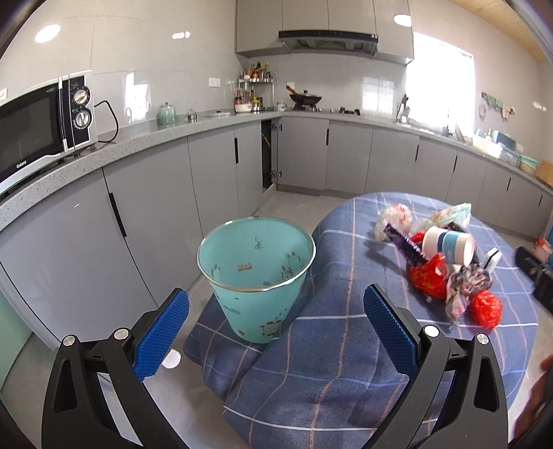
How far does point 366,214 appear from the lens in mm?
476

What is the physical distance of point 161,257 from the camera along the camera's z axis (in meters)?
0.740

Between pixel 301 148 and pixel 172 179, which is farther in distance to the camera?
pixel 301 148

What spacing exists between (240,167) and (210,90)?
37.73 inches

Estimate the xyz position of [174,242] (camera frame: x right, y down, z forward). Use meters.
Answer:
(-0.415, 0.074, 0.810)

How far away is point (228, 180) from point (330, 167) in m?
1.067

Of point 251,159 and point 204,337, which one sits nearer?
point 204,337

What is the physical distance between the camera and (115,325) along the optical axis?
518mm

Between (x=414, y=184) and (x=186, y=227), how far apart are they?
1.865 m

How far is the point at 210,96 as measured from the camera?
160.3cm

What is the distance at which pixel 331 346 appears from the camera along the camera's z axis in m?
0.251

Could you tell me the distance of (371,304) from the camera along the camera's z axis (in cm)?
9.5

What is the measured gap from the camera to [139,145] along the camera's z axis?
0.521 metres

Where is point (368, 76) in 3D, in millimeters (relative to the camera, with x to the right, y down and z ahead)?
(976, -1564, 1742)

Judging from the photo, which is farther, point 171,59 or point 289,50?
point 289,50

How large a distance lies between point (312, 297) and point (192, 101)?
1714 mm

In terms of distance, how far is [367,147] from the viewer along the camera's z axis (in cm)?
165.7

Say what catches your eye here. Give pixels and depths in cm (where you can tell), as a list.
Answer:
- teal waste bin (256, 273): 55.0 cm
- microwave (43, 127)
- counter (171, 137): 64.5 cm
- blue checked cloth (346, 333): 24.9 cm
- purple wrapper (404, 244): 31.1 cm
